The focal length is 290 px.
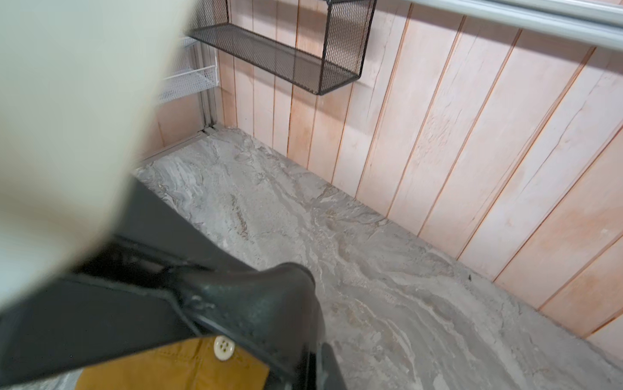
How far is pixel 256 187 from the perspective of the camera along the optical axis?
639mm

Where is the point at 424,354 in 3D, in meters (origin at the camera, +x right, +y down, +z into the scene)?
(0.160, 0.212, 0.411)

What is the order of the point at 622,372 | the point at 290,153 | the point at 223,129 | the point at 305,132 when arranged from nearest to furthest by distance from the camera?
the point at 622,372 → the point at 305,132 → the point at 290,153 → the point at 223,129

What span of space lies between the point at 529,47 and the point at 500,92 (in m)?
0.055

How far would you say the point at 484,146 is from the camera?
43.9 cm

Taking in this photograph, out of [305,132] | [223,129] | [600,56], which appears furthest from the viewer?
[223,129]

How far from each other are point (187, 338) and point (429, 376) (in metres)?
0.412

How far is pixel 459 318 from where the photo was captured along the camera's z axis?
456 millimetres

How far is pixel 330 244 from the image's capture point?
541mm

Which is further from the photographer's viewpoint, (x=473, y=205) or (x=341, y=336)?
(x=473, y=205)

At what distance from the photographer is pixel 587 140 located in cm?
36.2

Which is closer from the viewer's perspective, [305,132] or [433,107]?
[433,107]

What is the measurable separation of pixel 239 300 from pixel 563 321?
58.6 centimetres

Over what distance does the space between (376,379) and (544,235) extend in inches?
12.43

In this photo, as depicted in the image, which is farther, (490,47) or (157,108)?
(157,108)

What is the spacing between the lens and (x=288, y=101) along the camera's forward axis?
25.45 inches

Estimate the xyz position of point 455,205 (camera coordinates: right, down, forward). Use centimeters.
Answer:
(25.0, 1.7, 50.6)

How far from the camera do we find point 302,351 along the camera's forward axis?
8.8 centimetres

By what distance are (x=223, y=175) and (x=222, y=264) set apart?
0.593 m

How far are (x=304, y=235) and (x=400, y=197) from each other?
0.661 feet

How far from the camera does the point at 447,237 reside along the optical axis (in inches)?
21.24

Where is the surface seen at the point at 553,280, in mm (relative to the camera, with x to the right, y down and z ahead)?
(372, 123, 448)

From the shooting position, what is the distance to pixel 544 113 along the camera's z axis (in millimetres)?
380
